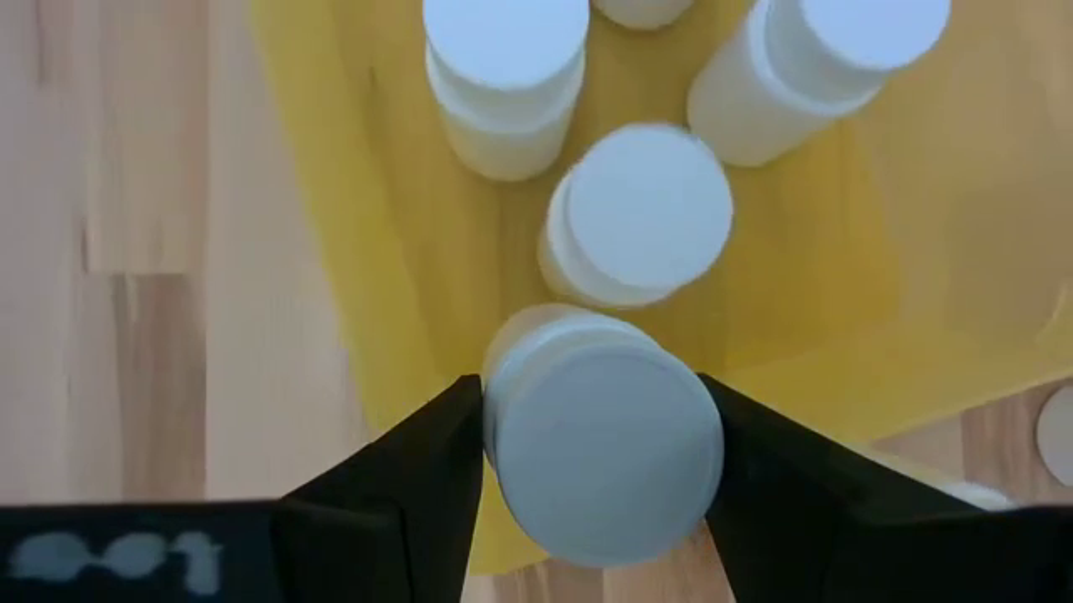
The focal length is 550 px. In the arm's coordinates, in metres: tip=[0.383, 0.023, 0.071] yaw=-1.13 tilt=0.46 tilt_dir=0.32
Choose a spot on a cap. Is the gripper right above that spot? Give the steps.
Cap: at (508, 417)
Going straight down, the gripper lands at: (591, 402)
Gap right in the picture ≈ -0.016 m
Gap up in the picture ≈ 0.000 m
Picture right, in the arm's axes = (cos(yaw), sin(yaw)) = (cos(-1.13), sin(-1.13)) = (0.427, -0.904)
Picture up, in the arm's axes = (-sin(yaw), cos(yaw)) = (0.904, 0.427)
Move = gap right * picture right + gap up * picture up = -0.016 * (0.427, -0.904) + 0.000 * (0.904, 0.427) = (-0.007, 0.014) m
Goal = tip + move = (0.383, 0.023) + (-0.007, 0.014) = (0.376, 0.037) m
Distance to move = sqrt((-0.007)^2 + 0.014^2) = 0.016 m
Lined up (within 0.02 m)? 0.016 < 0.02, so yes
